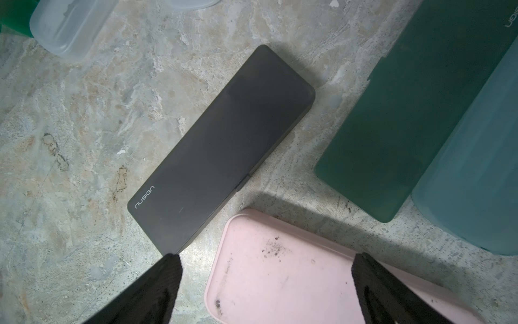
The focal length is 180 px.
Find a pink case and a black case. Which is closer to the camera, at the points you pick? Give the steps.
Pink case: at (280, 274), depth ≈ 14.5 cm
Black case: at (221, 145), depth ≈ 16.8 cm
Compare the depths: 14.5 < 16.8
Answer: pink case
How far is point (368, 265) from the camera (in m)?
0.084
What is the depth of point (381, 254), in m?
0.161
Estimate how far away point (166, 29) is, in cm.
20.8
